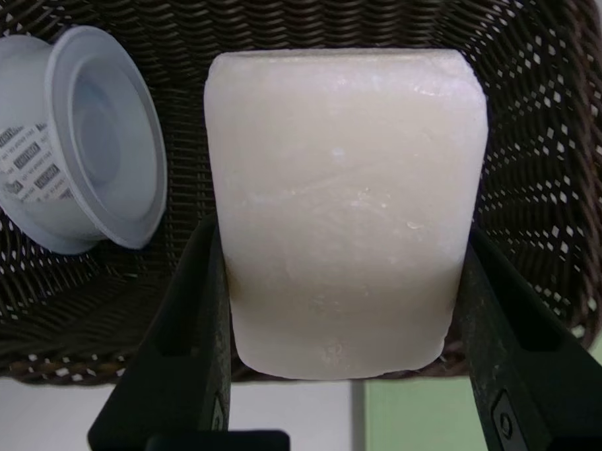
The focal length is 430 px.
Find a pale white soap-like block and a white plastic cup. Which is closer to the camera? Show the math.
Pale white soap-like block: pixel (344, 198), depth ≈ 10.3 cm
White plastic cup: pixel (63, 142), depth ≈ 17.0 cm
Depths: 10.3 < 17.0
Answer: pale white soap-like block
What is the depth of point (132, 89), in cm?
23.7
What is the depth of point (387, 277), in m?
0.112
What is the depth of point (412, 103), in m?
0.094
